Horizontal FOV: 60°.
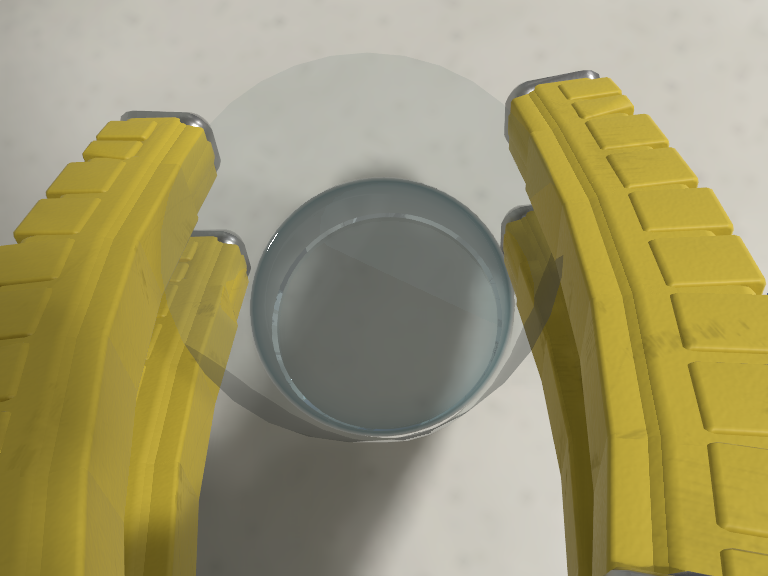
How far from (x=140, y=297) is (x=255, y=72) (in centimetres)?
13.8

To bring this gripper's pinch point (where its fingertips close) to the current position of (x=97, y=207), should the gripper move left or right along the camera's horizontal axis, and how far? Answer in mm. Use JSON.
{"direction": "left", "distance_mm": 43}

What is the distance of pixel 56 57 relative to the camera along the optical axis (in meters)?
0.226

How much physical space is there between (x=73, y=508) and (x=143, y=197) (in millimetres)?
59

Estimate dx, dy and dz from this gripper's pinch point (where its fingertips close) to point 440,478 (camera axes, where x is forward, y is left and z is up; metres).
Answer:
(0.043, -0.020, -0.073)

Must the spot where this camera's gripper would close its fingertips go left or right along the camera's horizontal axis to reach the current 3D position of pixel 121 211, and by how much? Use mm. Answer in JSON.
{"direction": "left", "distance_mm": 39}

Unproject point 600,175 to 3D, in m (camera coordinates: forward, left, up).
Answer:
(0.105, -0.034, 0.018)

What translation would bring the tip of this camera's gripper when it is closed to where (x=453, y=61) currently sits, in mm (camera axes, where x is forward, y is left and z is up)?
(72, -26, 54)

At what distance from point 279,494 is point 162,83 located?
0.137m

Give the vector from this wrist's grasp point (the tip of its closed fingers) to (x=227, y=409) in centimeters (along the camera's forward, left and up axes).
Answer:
(5.1, 4.2, -5.5)

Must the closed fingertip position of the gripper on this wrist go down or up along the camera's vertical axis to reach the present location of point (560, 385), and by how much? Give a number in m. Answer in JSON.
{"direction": "down", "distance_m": 0.036}

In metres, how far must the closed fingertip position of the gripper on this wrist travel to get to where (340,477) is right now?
0.086

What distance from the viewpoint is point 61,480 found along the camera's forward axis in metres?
0.073

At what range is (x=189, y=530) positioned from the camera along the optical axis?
0.355ft

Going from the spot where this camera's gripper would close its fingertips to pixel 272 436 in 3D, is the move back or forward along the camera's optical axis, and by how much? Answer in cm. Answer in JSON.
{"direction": "forward", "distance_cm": 4.8}

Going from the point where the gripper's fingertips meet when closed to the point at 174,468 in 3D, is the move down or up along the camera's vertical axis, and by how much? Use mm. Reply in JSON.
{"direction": "down", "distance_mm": 49}

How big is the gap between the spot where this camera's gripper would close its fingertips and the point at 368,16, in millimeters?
105

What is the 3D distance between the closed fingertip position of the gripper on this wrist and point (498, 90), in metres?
0.091

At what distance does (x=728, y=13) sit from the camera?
0.215 m

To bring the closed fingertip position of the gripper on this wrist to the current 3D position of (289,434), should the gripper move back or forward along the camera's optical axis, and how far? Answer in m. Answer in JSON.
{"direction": "forward", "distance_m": 0.048}
